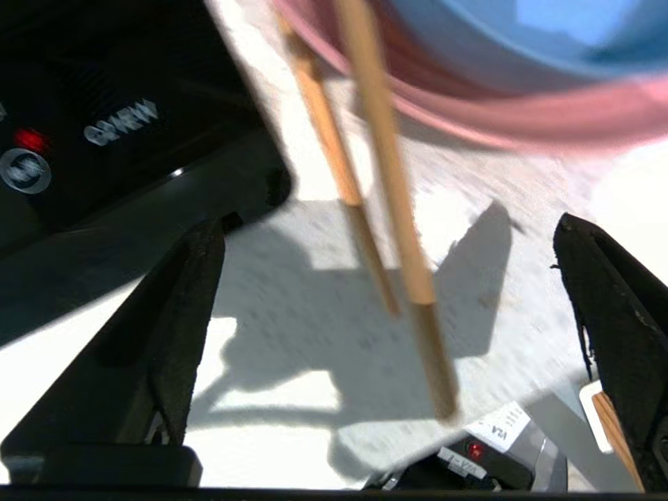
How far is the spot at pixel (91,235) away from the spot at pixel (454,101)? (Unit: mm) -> 118
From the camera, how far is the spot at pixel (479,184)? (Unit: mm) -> 150
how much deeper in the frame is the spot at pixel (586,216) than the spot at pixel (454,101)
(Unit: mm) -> 25
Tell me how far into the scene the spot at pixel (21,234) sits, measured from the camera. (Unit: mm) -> 142
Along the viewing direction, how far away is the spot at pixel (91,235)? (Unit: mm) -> 143
